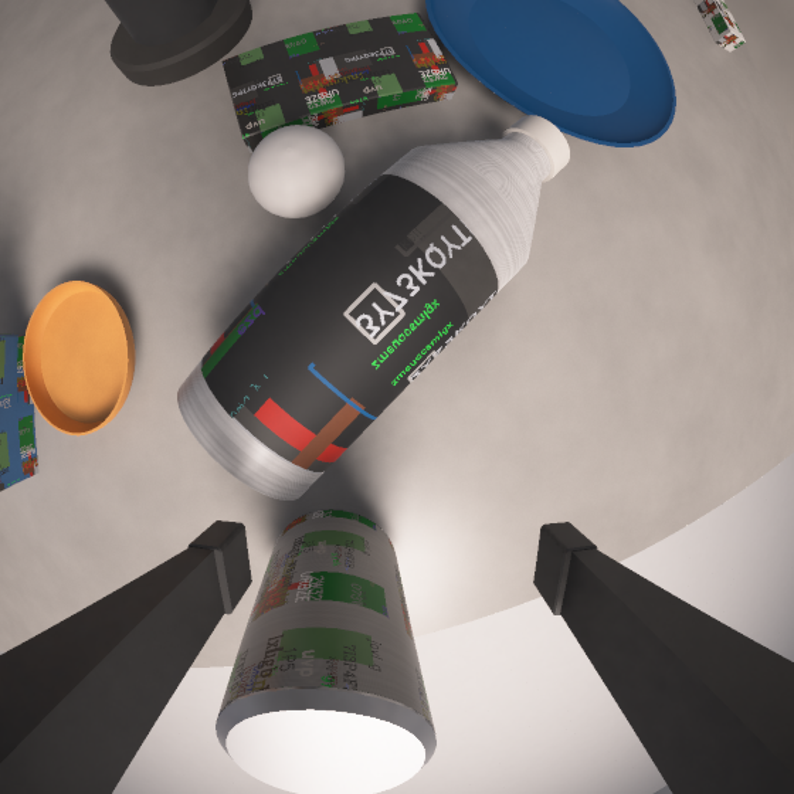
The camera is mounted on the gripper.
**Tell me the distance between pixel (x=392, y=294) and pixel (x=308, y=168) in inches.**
2.7

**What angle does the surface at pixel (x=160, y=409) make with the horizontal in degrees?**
0

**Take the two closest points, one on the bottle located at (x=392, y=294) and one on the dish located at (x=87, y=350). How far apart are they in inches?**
1.7

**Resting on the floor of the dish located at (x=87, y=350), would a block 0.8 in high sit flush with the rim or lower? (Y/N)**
N

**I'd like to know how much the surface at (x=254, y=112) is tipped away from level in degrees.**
0

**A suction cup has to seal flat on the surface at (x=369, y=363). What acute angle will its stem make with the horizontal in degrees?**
63

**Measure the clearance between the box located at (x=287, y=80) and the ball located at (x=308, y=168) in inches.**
0.4

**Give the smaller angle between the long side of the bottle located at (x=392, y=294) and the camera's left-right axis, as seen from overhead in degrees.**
46

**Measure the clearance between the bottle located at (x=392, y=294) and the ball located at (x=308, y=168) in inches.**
0.5

